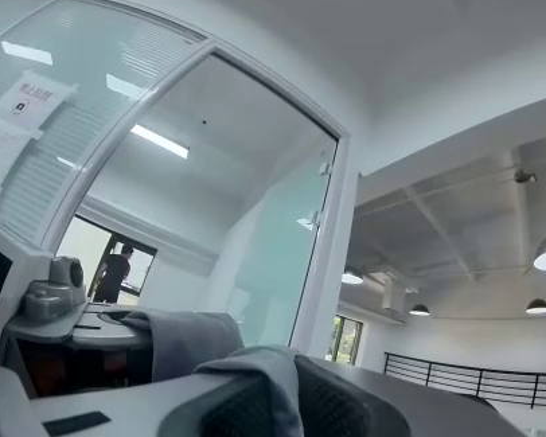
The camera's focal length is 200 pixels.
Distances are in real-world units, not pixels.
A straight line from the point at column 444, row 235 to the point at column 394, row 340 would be 3.9m long.
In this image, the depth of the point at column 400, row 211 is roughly 3.1m.
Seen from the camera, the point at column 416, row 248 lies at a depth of 3.7m.
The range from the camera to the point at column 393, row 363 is 4.4m.
